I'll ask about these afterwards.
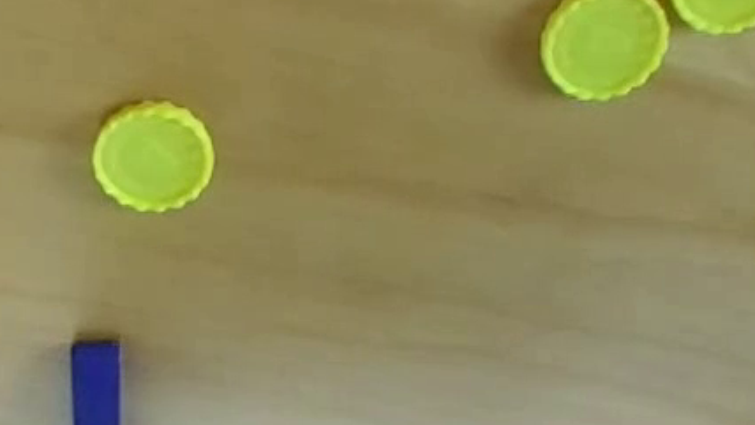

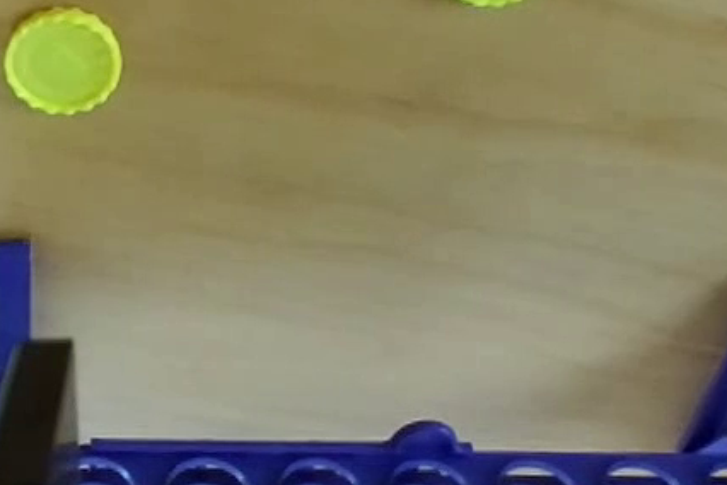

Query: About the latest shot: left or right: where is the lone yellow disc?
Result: Left.
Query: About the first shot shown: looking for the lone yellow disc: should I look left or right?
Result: Left.
